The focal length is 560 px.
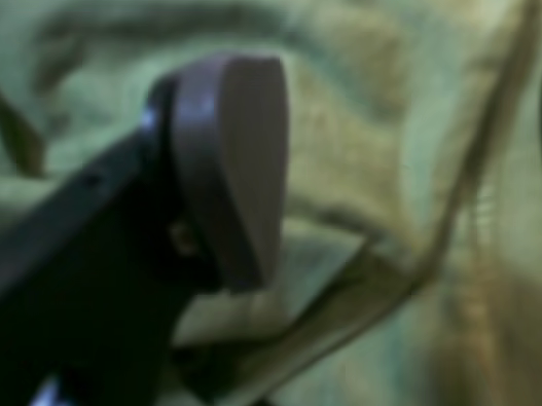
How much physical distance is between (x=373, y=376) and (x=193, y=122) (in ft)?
0.326

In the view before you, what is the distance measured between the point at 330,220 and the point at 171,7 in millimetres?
79

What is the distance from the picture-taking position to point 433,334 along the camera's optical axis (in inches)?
5.99

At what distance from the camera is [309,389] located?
15.7cm

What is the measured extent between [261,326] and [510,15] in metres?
0.112

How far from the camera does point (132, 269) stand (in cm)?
8.3

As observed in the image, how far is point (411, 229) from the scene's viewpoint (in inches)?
6.12

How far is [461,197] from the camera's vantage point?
0.157m

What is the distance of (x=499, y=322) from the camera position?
151 mm

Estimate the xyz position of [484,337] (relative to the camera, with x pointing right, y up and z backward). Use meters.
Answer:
(0.058, -0.037, -0.150)

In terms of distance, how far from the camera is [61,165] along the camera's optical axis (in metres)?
0.187

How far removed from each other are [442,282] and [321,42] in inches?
3.01

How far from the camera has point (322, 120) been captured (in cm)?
16.1

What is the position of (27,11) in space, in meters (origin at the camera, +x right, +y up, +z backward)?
(-0.071, 0.058, -0.187)

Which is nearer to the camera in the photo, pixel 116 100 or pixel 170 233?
pixel 170 233

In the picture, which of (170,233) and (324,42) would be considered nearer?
(170,233)

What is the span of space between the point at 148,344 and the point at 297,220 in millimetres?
72

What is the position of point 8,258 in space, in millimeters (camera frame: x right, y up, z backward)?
(-28, -6, -72)

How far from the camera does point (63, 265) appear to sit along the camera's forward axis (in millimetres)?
73

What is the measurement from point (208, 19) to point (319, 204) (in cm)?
6.5

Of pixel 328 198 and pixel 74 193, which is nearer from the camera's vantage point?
pixel 74 193
